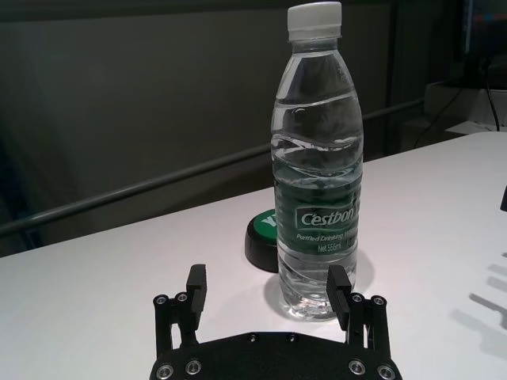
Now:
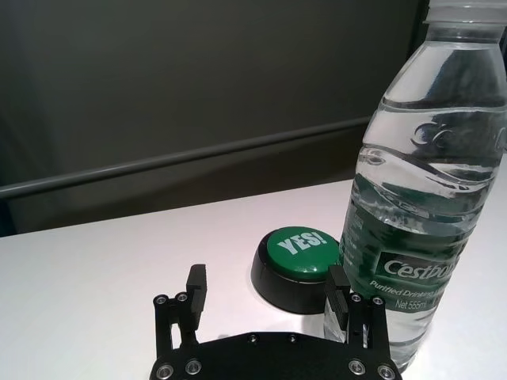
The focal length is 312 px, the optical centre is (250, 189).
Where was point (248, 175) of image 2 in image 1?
[251, 186]
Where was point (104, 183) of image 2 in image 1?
[121, 206]
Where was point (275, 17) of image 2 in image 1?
[256, 40]
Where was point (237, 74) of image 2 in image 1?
[228, 95]
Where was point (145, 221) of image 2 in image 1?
[155, 224]
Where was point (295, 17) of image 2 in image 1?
[275, 38]
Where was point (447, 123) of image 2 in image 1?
[320, 108]
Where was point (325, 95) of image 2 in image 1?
hidden
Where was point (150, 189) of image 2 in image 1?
[163, 208]
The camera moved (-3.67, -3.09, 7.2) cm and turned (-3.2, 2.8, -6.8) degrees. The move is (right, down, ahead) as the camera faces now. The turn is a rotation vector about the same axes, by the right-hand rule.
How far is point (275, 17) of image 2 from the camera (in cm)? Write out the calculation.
Match in image 1: (256, 40)
Lens distortion: small
Corrected for the turn = (256, 40) rotated by (3.2, -2.8, 6.8) degrees = (260, 19)
Disparity in x = 260 - 275 = -15 px
Pixels from centre = 260 - 250 = 10 px
Depth = (focal length × move right - pixels from centre × move ahead) / disparity = (312 × (-3.67) - 10 × 7.2) / (-15) = (-1145.04 - 72) / (-15) = -1217.04 / (-15) = 81.1 cm
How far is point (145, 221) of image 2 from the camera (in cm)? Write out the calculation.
Match in image 1: (155, 224)
Lens distortion: small
Corrected for the turn = (155, 224) rotated by (3.2, -2.8, 6.8) degrees = (136, 194)
Disparity in y = 194 - 221 = -27 px
Pixels from centre = 194 - 189 = 5 px
Depth = (focal length × move down - pixels from centre × move ahead) / disparity = (312 × (-3.09) - 5 × 7.2) / (-27) = (-964.08 - 36) / (-27) = -1000.08 / (-27) = 37.0 cm
